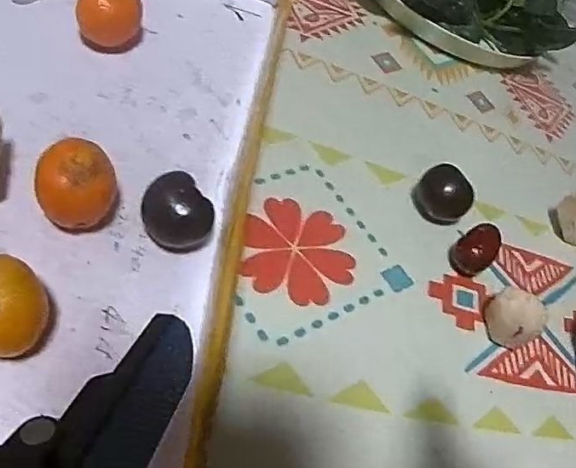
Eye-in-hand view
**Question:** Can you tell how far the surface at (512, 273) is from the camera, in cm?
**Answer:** The surface at (512, 273) sits about 25.2 cm away.

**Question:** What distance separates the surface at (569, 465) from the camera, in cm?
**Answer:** Roughly 19.4 cm from the viewpoint.

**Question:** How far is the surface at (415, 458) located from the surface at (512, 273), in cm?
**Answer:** Around 11.6 cm, point to point.

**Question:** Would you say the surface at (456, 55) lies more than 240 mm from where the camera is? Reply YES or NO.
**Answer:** YES

